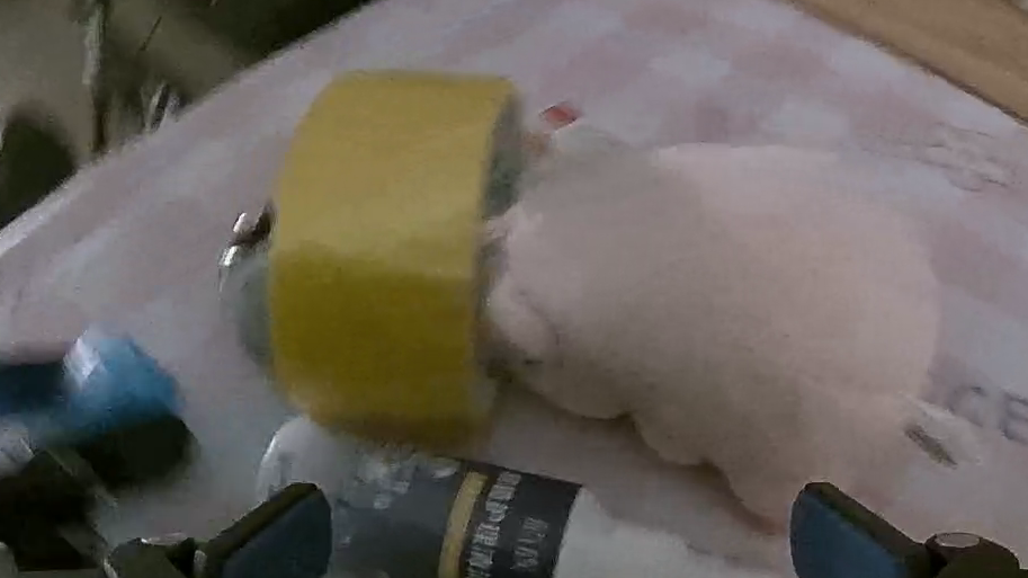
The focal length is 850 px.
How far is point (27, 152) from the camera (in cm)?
109.5
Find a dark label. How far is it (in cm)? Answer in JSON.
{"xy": [471, 534], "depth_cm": 16.6}
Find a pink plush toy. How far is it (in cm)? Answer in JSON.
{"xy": [740, 301], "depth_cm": 16.4}
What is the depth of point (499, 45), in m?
0.327
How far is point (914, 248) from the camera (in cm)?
16.9
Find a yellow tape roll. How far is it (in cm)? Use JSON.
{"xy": [395, 168], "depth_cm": 16.7}
